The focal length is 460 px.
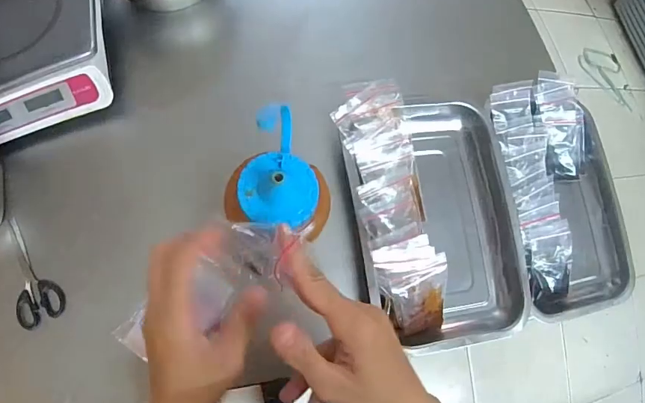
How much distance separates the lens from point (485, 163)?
0.577 m

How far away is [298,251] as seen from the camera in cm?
28.8

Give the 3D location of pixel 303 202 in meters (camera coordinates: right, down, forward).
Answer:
(-0.014, 0.001, 0.335)

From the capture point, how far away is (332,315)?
274mm

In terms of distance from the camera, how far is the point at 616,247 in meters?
0.570

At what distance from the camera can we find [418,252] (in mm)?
504

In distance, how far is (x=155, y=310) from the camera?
0.897 feet

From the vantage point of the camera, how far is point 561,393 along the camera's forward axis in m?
1.360

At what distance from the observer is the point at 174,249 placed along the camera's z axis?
284 millimetres

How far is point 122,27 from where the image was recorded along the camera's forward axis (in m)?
0.620
